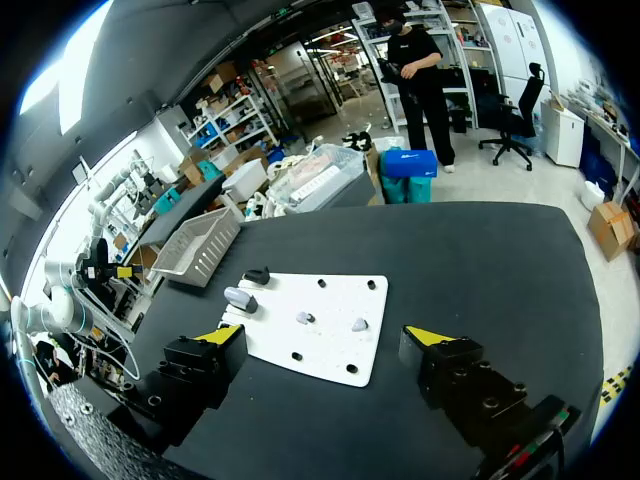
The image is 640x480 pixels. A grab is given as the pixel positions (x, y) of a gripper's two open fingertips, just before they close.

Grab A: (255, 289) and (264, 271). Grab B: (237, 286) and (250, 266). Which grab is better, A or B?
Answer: A

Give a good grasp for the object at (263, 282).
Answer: [[245, 281], [275, 278]]

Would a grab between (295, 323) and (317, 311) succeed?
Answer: Yes

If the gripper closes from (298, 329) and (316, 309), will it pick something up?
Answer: Yes

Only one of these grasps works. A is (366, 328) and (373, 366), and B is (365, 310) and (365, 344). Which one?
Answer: B

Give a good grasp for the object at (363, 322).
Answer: [[352, 316], [370, 338]]

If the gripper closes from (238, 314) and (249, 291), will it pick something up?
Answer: Yes

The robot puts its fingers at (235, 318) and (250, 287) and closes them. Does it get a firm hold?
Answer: Yes

